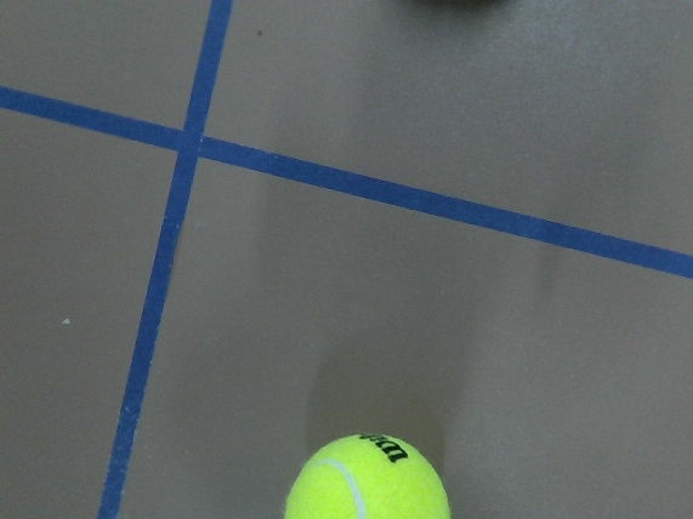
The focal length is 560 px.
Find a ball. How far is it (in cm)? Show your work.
Location: (368, 512)
Edge pixels: (285, 508), (448, 508)
Size in the image = 448 - 285 = 163 px
Actual size ≈ 6.7 cm
Depth = focal length · actual size / size in the image = 560 · 6.7 / 163 = 23.0 cm
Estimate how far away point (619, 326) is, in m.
0.262
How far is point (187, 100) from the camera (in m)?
0.267
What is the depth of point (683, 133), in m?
0.253
